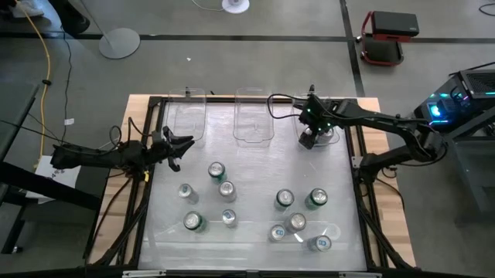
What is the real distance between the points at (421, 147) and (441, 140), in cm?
6.8
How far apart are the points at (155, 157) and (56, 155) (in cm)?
36.1
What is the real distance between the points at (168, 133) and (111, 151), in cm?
19.9
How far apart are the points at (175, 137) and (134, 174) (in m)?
0.21
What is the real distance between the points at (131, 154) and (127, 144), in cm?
4.3
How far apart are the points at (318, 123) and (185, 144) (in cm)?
47.5
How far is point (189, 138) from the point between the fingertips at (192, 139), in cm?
1.2
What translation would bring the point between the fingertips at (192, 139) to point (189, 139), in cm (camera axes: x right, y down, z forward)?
-1.2, 0.0, 0.6
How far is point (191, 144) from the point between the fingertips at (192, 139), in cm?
1.8
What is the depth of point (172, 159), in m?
0.80
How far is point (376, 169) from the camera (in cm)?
88.7
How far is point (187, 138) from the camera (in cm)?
87.5
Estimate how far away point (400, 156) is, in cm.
76.7
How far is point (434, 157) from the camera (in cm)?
67.3
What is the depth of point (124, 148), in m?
0.78
